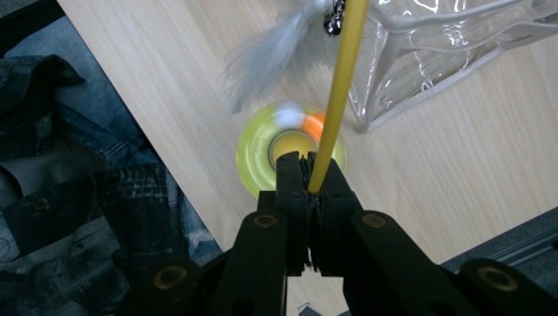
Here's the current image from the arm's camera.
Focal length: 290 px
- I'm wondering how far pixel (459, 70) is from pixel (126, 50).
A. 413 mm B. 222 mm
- A
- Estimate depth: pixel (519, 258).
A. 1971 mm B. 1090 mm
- B
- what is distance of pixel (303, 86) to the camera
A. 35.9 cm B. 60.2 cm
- A
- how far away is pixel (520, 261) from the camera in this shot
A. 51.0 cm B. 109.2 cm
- B
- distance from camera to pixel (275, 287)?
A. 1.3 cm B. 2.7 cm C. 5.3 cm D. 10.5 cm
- C
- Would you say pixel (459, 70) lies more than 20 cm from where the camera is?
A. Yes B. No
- A
